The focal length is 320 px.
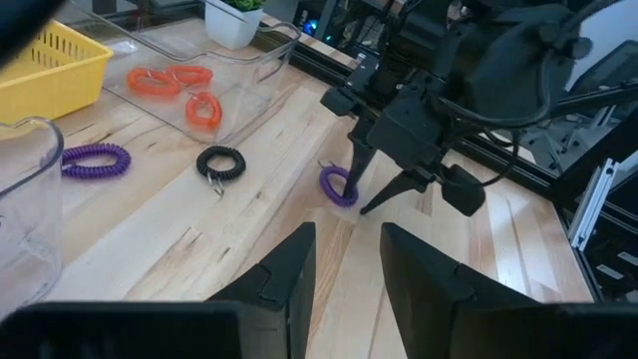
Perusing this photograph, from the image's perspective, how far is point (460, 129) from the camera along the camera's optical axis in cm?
26.6

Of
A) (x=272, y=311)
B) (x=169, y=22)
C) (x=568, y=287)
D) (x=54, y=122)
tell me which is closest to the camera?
(x=272, y=311)

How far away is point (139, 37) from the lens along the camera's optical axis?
473 millimetres

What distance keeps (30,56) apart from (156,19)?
0.220 m

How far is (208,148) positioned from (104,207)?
0.383ft

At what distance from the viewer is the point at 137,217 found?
26.7 cm

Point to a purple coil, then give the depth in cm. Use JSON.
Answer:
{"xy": [338, 186], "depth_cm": 39.1}

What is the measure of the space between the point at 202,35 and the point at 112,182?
375 millimetres

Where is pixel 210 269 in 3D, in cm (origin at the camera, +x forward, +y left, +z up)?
(25.8, 8.8, -7.0)

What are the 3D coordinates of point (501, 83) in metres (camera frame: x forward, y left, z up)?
(0.222, -0.125, 0.069)

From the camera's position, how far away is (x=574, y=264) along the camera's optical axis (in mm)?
457

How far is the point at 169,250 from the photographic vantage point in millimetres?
257

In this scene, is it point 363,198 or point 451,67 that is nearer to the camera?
point 451,67

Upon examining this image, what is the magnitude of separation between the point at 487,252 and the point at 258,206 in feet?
0.956

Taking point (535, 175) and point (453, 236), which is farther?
point (535, 175)

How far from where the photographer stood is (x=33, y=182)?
142 millimetres

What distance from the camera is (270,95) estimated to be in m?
0.490

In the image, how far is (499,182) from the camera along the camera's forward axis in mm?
558
